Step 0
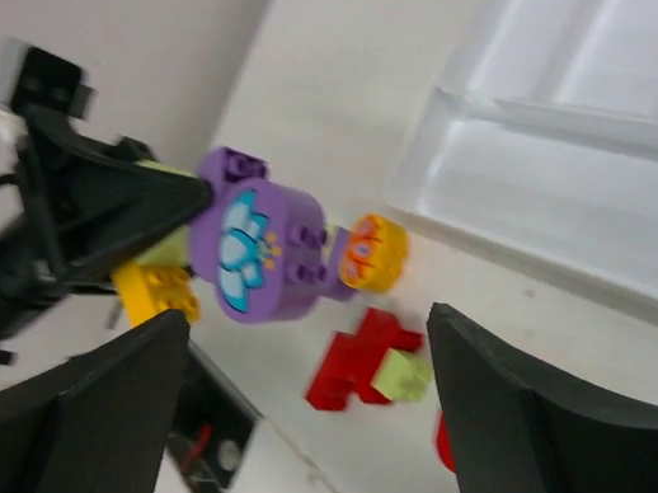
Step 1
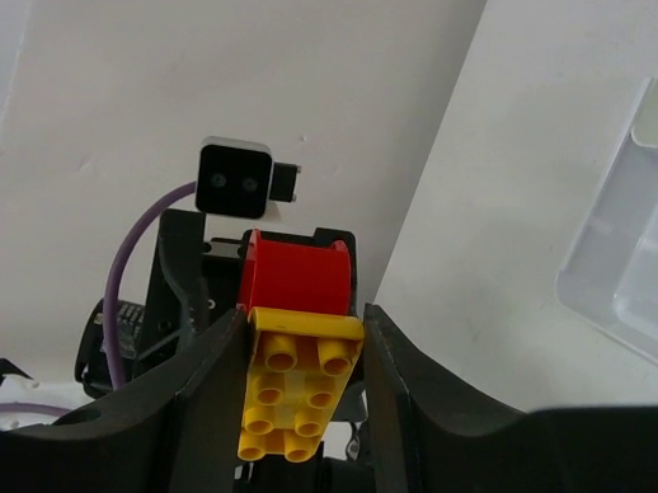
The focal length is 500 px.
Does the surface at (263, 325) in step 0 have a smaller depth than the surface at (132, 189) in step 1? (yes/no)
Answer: Yes
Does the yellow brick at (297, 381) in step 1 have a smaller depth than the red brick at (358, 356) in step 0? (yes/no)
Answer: Yes
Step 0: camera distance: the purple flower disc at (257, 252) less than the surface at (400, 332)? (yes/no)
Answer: Yes
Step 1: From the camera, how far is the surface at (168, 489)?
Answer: 68 millimetres
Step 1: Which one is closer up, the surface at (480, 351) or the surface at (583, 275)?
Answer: The surface at (583, 275)
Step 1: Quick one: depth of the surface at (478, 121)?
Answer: 567 millimetres
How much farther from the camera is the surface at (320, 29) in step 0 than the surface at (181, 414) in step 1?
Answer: 525 millimetres
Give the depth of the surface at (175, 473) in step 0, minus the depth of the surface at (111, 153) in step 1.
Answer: -119 millimetres
